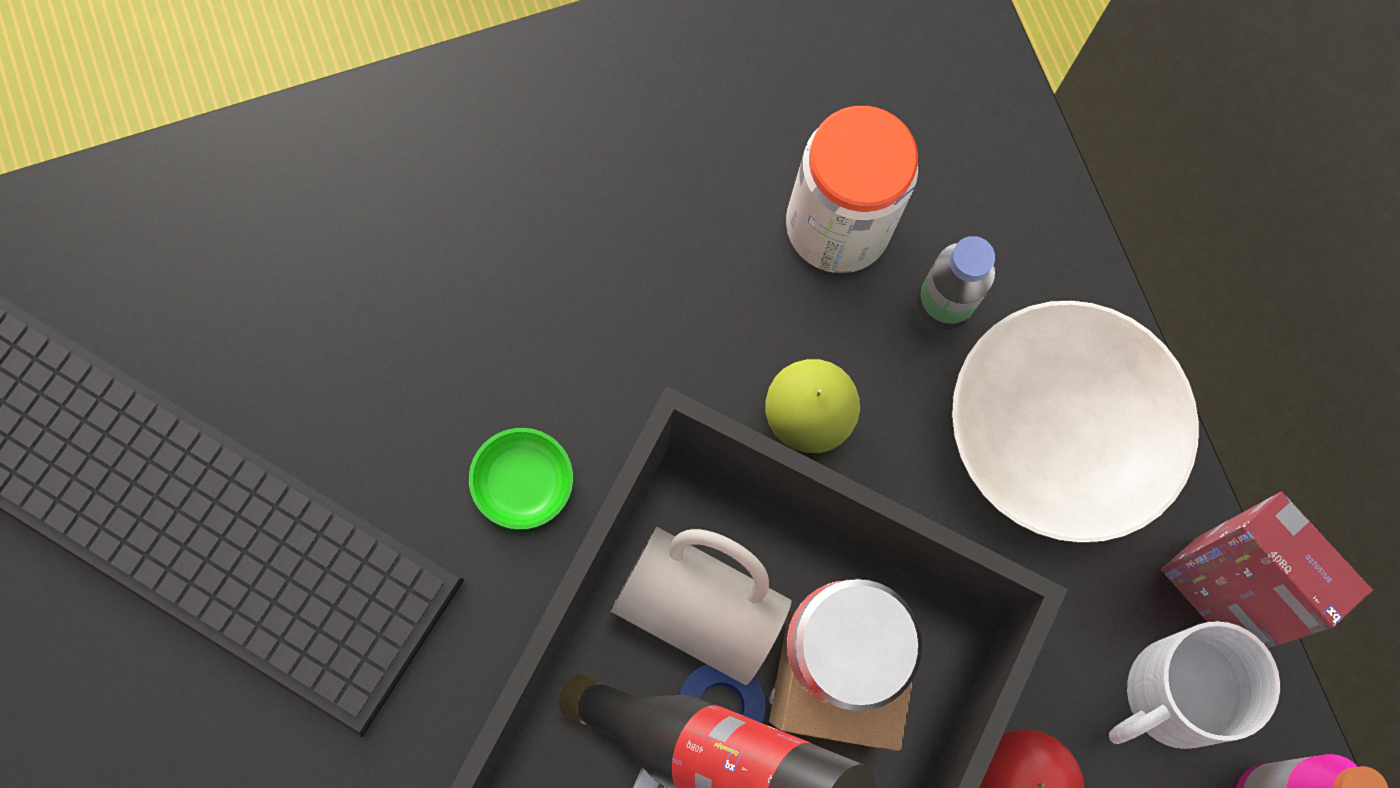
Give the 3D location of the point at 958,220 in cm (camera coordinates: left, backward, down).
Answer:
(-20.1, -132.6, -13.5)

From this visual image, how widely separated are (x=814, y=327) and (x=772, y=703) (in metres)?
0.290

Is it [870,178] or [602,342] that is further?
[602,342]

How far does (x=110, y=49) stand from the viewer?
2204 millimetres

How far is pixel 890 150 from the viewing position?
3.900 feet

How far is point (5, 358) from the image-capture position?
48.70 inches

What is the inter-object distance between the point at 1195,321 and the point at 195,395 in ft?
3.582

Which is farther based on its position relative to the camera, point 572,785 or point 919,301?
point 919,301

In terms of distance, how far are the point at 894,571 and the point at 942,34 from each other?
439 millimetres

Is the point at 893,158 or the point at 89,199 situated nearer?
the point at 893,158

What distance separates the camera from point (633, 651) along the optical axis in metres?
1.219

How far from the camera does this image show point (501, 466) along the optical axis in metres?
1.248

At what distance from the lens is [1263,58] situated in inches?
60.69

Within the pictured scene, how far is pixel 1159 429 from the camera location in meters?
1.266

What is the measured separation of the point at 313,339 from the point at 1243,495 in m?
1.087

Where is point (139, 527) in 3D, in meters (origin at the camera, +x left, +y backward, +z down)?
(0.398, -1.207, 0.095)

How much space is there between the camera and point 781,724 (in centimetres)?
114.0
